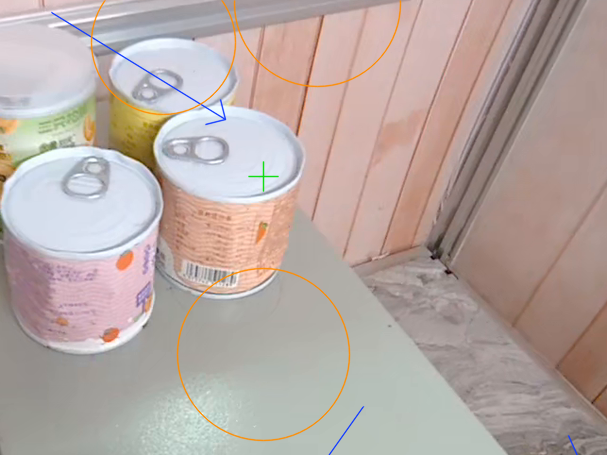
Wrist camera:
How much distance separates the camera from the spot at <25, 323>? 29.0 cm
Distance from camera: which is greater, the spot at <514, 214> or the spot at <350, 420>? The spot at <514, 214>
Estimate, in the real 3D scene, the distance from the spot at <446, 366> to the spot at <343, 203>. 22.3 cm
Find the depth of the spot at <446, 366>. 82.6 cm
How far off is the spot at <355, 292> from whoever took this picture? 36.5 cm
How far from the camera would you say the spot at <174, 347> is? 30.8 cm
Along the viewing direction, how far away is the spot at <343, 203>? 86.7 cm
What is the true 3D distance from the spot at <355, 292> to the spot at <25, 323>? 17.8 cm
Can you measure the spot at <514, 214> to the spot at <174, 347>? 71.2 cm
